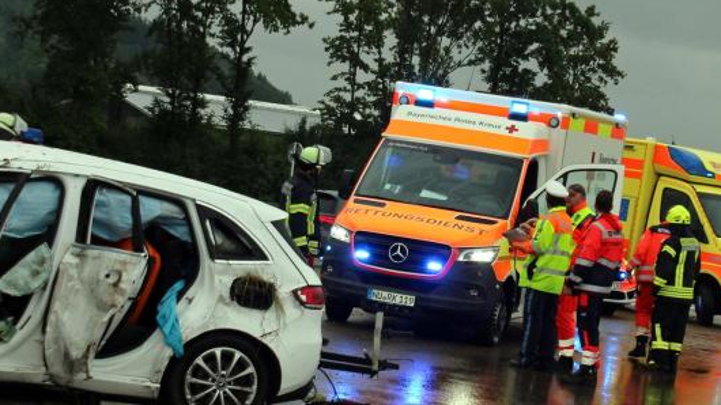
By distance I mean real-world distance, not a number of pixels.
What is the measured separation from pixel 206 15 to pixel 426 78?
966 centimetres

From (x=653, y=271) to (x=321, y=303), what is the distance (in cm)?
702

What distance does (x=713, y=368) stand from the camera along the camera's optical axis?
1794 cm

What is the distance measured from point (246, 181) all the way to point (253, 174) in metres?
0.59

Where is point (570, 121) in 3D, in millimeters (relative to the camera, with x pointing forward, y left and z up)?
(19677, -2752, 1060)

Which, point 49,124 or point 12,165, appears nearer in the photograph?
point 12,165

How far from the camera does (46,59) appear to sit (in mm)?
59328

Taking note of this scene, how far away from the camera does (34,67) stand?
208 feet

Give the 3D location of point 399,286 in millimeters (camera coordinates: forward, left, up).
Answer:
(16948, -437, -941)

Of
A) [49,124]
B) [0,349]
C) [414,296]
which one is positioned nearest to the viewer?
[0,349]

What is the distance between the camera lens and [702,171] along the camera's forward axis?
949 inches

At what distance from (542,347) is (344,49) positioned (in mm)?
48794

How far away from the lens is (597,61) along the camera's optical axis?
68086 millimetres

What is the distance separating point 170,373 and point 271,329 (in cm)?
68

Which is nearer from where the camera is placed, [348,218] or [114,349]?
[114,349]

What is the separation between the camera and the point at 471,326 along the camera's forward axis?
17183 mm

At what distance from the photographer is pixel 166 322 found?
936cm

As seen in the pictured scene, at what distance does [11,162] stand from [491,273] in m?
8.38

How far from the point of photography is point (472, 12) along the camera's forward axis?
65.3 meters

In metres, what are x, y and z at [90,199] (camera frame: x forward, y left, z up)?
(9.36, 1.65, 0.02)

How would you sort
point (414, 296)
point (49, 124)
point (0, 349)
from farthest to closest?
point (49, 124) → point (414, 296) → point (0, 349)

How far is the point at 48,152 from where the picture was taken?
984 cm

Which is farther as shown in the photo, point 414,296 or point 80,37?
point 80,37
